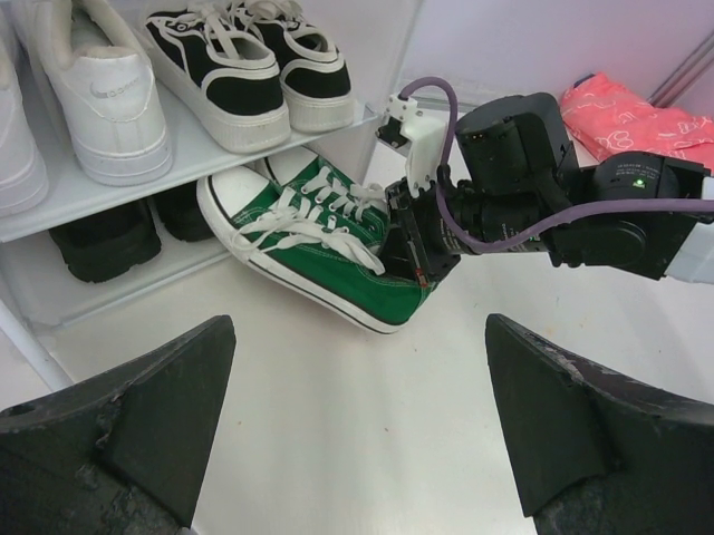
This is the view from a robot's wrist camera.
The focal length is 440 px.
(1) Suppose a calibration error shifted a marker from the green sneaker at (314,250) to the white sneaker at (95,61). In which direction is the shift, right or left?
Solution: Left
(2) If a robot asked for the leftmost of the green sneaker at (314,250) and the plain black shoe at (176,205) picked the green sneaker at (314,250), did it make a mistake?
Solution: Yes
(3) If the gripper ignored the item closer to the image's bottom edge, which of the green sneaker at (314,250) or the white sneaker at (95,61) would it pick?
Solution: The white sneaker
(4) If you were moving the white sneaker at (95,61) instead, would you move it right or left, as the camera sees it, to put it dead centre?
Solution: Right
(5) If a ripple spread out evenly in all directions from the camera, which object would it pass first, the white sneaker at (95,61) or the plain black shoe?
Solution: The white sneaker
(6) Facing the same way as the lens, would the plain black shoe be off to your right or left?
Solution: Left
